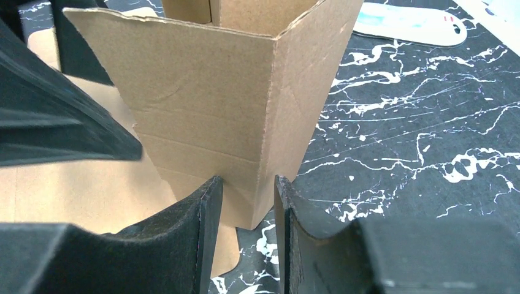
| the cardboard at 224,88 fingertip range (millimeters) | 67 |
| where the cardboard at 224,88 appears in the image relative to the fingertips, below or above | above |
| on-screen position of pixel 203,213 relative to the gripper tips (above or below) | below |
